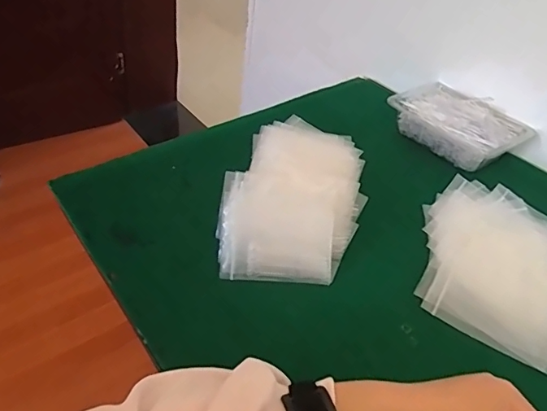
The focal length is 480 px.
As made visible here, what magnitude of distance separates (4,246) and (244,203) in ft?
3.83

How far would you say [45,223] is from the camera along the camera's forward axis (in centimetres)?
147.1

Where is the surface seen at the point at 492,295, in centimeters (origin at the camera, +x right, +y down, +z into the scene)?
(22.7, 9.1, 55.2)

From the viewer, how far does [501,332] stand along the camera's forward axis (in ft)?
1.74

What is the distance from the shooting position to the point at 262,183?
579mm

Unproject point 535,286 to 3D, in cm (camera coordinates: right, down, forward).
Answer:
(27.5, 8.2, 56.5)

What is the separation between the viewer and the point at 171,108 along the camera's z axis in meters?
2.12

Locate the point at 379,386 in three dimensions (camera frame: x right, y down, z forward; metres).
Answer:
(0.079, 0.138, 0.402)

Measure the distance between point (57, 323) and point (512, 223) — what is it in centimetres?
111.6

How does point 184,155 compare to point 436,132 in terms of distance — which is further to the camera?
point 436,132

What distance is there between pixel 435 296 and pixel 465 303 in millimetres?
29

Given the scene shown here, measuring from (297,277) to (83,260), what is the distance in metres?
1.05

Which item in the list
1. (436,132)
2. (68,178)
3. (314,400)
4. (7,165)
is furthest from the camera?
(7,165)

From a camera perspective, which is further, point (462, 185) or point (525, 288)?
point (462, 185)

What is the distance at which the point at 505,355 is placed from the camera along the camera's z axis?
0.51 metres

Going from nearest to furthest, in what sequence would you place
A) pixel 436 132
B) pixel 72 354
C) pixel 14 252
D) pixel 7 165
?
pixel 436 132 < pixel 72 354 < pixel 14 252 < pixel 7 165

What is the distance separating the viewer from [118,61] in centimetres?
189.0

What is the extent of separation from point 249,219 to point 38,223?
3.857 ft

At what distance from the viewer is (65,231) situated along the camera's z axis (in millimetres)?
1467

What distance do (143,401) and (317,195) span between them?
0.30 m

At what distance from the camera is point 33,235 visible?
4.734 feet

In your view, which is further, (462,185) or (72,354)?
(72,354)

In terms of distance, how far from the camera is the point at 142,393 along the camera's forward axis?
1.230ft
